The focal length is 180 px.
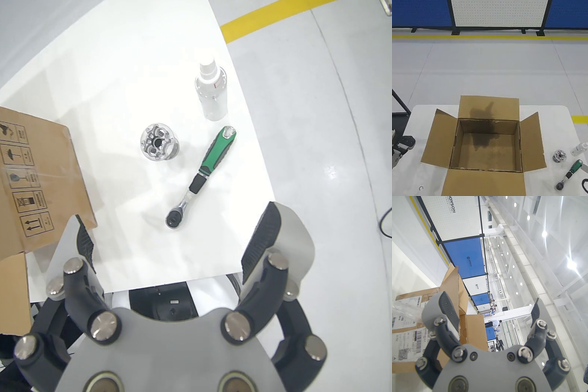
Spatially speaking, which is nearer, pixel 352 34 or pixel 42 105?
pixel 42 105

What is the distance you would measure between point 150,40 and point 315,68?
0.865 meters

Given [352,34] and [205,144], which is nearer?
[205,144]

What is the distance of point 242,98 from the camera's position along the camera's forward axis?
31.0 cm

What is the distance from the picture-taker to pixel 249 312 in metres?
0.063

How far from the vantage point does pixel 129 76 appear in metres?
0.336

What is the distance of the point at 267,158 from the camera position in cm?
89.9

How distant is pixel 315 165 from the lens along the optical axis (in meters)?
0.865

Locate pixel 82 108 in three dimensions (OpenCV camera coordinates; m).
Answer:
(-0.250, -0.188, 0.362)

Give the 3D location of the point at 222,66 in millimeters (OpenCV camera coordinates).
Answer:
(46, -220, 306)

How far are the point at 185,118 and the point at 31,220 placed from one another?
0.308 m

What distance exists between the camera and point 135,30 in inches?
12.70

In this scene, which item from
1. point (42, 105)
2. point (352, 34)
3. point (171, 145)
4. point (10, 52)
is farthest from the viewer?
point (10, 52)

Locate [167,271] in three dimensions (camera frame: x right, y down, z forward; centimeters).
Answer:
(-6.2, 16.1, 36.5)

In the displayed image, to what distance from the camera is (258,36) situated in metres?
0.856

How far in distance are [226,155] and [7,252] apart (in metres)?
0.357

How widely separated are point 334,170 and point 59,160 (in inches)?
41.27

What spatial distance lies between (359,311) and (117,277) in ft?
3.823

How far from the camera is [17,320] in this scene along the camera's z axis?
22.3 cm

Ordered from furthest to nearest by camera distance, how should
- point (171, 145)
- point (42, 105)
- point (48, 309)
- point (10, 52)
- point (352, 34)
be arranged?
point (10, 52), point (352, 34), point (42, 105), point (171, 145), point (48, 309)

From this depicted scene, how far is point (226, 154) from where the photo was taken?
32.3cm

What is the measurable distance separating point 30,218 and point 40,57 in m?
0.405
